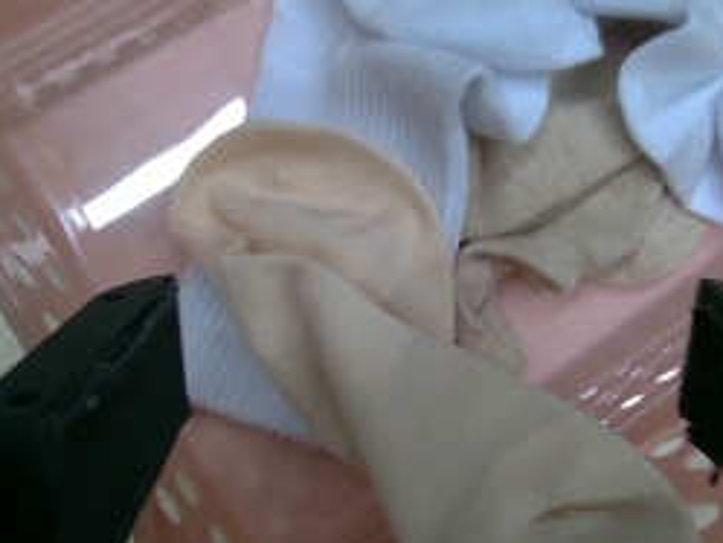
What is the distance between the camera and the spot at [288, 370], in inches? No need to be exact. Roughly 5 in from the viewpoint.
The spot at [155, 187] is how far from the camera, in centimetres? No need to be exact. It's about 18 cm away.
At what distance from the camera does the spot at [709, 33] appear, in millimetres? 153 mm from the camera.
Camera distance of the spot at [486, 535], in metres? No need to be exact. It's about 0.10 m away.
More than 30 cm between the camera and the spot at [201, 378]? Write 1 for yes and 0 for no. 0
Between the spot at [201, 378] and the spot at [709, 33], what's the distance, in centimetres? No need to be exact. Somewhere around 16 cm.
